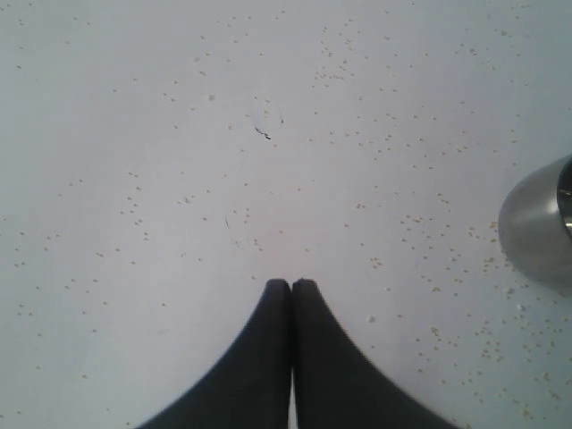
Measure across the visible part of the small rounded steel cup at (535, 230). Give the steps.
Actual span: about 6.6 cm
Endpoints: (535, 172), (535, 281)
Span in the image = 281 - 172 = 109 px
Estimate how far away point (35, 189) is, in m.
0.311
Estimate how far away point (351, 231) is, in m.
0.297
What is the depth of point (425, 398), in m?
0.268
